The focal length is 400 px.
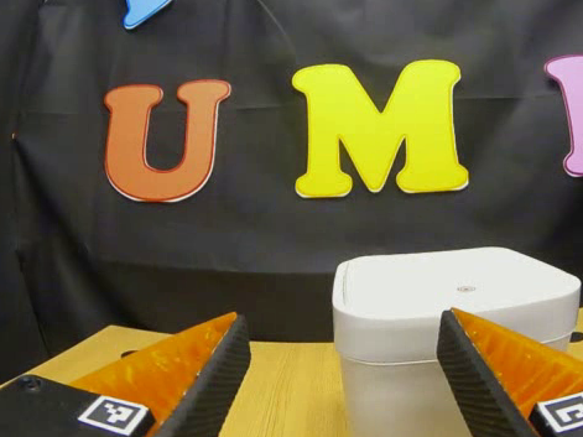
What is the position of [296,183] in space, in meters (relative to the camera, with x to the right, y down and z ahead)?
(0.009, -0.076, 0.769)

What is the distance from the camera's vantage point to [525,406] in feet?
0.27

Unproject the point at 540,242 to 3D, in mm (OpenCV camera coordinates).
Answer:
(500, 75, 695)

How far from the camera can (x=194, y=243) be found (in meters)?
0.78

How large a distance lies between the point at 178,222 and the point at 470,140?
0.62 m

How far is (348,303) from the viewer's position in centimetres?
27.6

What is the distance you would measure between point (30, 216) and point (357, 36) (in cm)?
86.7

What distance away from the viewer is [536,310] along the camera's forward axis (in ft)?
0.73

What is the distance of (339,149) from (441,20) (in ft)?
1.29

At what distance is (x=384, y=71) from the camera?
28.66 inches

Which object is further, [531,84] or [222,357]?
[531,84]

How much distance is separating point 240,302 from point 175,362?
0.67 m

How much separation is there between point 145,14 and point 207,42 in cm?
20.6

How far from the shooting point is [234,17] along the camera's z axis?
0.77 m

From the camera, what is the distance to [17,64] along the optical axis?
2.372 ft

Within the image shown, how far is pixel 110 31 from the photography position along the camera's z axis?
80.8 centimetres

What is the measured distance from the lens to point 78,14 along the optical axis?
782 millimetres

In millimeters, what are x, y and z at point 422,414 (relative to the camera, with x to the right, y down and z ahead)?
(87, 170, 250)

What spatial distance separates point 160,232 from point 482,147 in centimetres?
68.2

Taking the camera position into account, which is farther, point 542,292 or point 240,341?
point 542,292

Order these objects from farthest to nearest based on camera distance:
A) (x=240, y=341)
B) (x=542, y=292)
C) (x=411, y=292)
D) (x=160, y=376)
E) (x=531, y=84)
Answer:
(x=531, y=84)
(x=411, y=292)
(x=542, y=292)
(x=240, y=341)
(x=160, y=376)

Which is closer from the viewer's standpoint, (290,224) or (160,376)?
(160,376)

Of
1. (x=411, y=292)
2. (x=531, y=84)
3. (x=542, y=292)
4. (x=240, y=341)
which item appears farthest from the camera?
(x=531, y=84)
